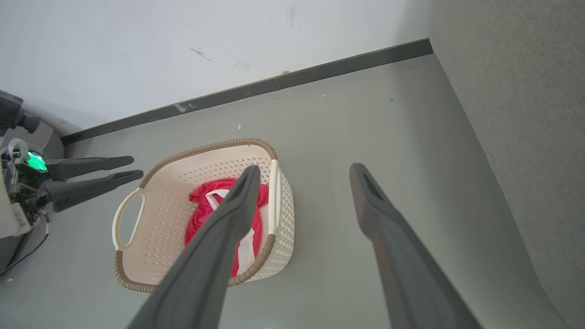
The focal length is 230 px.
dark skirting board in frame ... Yes.
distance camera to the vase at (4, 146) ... Not found.
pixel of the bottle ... Bottle not found.
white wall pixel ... (159, 41)
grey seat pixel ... Grey seat not found.
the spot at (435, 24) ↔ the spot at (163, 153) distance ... 748 millimeters.
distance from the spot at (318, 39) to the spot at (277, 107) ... 200 millimeters.
